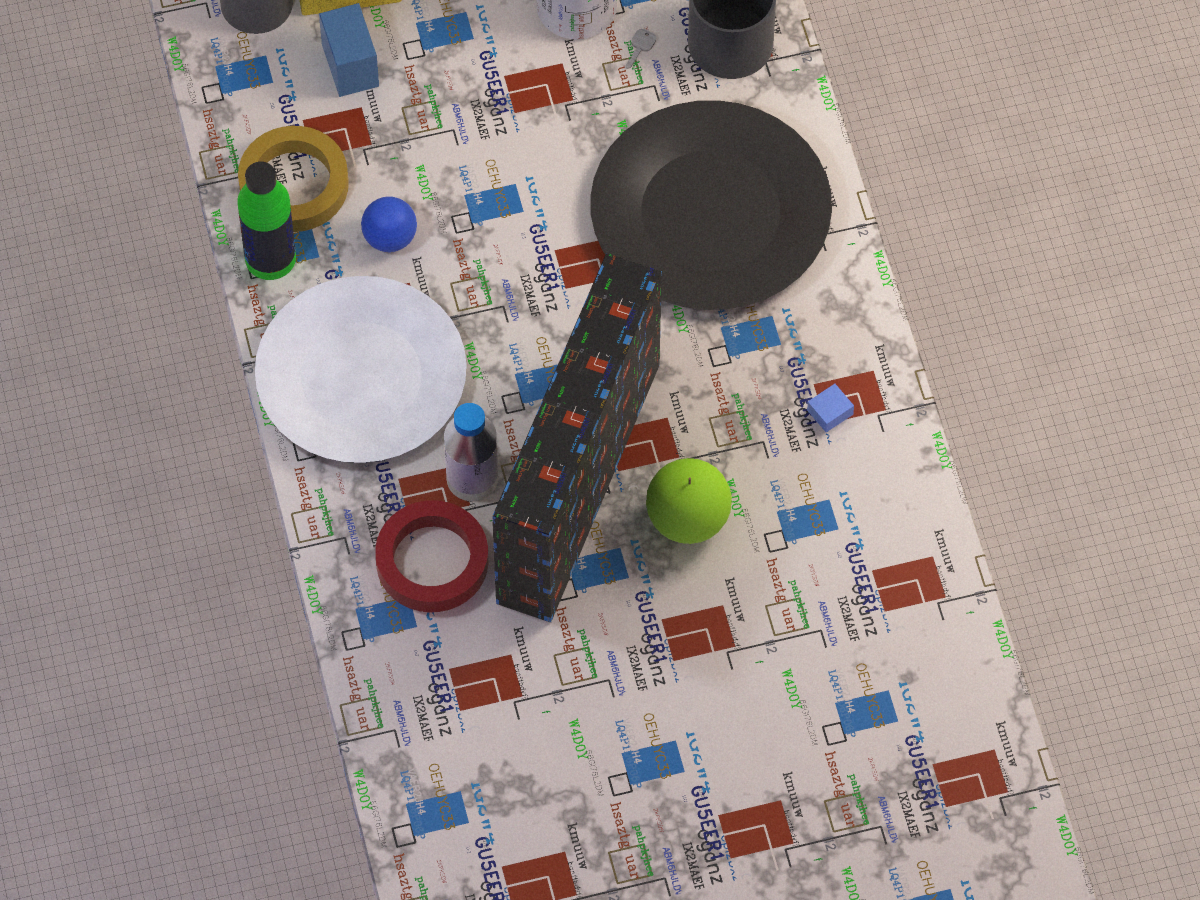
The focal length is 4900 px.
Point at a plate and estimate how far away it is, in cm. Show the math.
Location: (713, 203)
Endpoints: (625, 130), (801, 275)
Size in pixels = sqrt((801 - 625)**2 + (275 - 130)**2) = 228 px
Real size ~ 24.3 cm
Distance = focal length * real size / size in pixels = 4900 * 24.3 / 228 = 522.2 cm
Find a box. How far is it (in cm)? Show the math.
Location: (577, 438)
Endpoints: (506, 606), (649, 267)
Size in pixels = sqrt((649 - 506)**2 + (606 - 267)**2) = 368 px
Real size ~ 35.6 cm
Distance = focal length * real size / size in pixels = 4900 * 35.6 / 368 = 474.0 cm
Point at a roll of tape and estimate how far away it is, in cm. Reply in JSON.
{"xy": [314, 148], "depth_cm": 497.5}
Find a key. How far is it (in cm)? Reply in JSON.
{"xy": [641, 44], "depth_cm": 504.9}
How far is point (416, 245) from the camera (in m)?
4.945
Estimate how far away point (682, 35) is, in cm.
505.8
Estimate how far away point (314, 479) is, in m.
4.824
